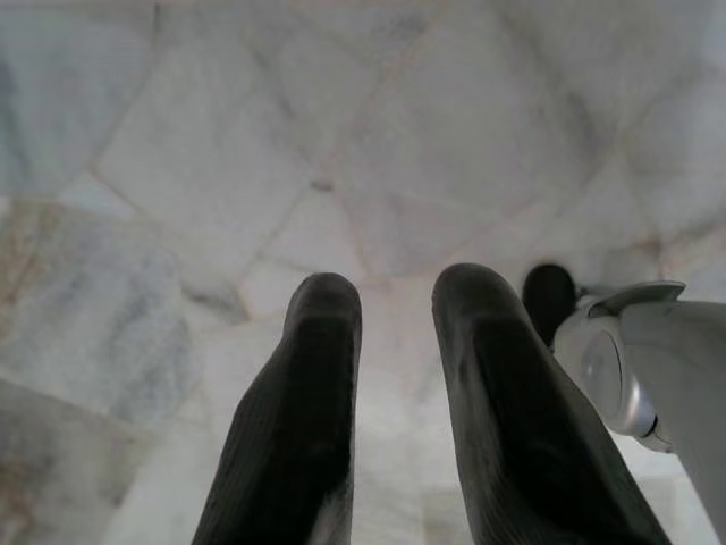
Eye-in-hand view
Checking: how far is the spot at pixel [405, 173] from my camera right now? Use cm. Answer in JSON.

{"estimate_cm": 63.6}

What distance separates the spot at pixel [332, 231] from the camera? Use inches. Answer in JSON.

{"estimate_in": 25.8}

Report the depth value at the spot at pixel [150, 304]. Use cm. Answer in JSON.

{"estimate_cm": 70.2}

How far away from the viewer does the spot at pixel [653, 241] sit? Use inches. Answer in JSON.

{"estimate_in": 23.5}

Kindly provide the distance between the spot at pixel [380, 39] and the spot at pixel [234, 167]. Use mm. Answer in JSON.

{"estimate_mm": 274}

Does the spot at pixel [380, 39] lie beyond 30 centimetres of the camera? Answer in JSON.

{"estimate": true}

